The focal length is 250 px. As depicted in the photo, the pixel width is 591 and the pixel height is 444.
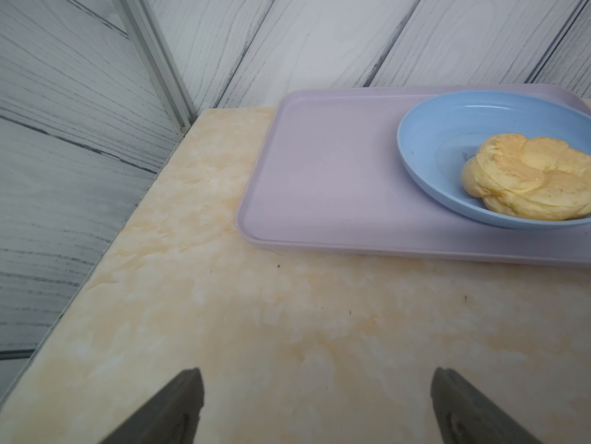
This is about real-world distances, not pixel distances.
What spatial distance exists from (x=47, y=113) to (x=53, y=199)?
0.247ft

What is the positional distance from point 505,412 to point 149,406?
0.17m

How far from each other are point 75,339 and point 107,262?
65 mm

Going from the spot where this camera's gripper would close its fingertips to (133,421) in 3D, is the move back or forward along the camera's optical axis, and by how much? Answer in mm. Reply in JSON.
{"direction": "back", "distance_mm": 27}

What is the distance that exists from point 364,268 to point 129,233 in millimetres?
224

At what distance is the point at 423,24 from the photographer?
0.29 m

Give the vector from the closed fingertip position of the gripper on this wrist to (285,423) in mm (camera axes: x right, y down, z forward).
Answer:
(-10, 53, 45)

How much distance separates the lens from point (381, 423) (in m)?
0.13

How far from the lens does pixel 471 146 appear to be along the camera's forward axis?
25.8 cm

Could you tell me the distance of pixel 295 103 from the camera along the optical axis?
0.35 meters

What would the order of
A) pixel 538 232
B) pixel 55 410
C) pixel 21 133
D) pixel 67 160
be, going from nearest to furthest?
pixel 55 410, pixel 538 232, pixel 21 133, pixel 67 160

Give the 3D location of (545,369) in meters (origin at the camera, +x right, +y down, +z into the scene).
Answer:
(0.151, 0.083, 0.138)

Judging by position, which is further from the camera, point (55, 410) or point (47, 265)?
point (47, 265)

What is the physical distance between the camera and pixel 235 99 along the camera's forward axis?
367 millimetres

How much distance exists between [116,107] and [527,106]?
0.48 m

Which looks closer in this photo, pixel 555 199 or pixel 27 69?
pixel 555 199

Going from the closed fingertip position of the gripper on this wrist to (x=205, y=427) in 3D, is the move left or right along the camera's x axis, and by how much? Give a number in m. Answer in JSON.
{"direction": "left", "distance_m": 0.057}

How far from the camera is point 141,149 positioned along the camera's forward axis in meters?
0.34

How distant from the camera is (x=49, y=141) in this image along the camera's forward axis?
0.25 meters

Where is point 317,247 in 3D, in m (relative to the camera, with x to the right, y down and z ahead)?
(0.018, 0.020, 0.200)

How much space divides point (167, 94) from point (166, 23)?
0.253 ft

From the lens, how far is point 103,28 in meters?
0.30

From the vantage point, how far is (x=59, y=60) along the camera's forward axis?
0.861 ft

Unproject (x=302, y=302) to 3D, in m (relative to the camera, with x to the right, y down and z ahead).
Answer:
(0.006, 0.056, 0.180)

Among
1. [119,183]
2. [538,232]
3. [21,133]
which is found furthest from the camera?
[119,183]

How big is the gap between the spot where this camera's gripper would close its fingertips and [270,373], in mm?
74

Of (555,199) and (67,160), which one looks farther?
(67,160)
